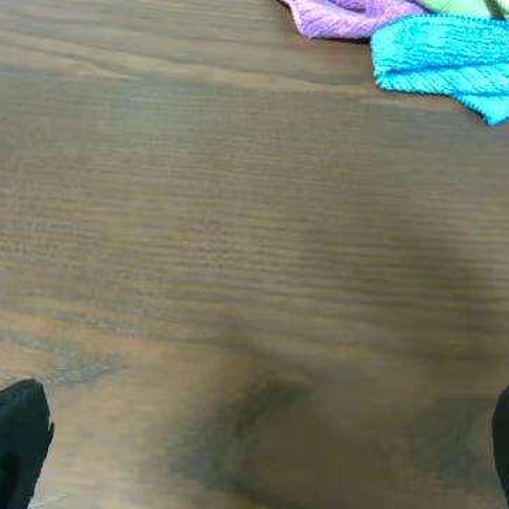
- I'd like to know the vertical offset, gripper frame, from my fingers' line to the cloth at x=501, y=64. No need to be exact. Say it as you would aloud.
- up sixty millimetres
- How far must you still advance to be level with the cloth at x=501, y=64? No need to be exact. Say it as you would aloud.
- two hundred thirty-two millimetres
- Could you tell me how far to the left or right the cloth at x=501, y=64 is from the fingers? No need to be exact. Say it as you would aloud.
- right one hundred forty-three millimetres
